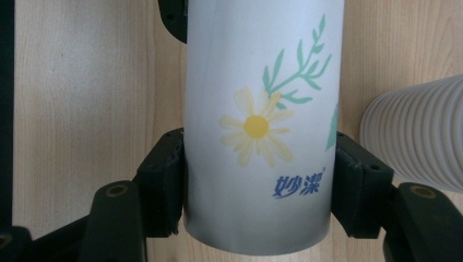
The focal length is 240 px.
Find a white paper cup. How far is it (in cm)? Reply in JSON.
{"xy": [264, 43], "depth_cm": 6.0}
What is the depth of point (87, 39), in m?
0.162
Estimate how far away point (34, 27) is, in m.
0.157
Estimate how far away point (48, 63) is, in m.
0.158
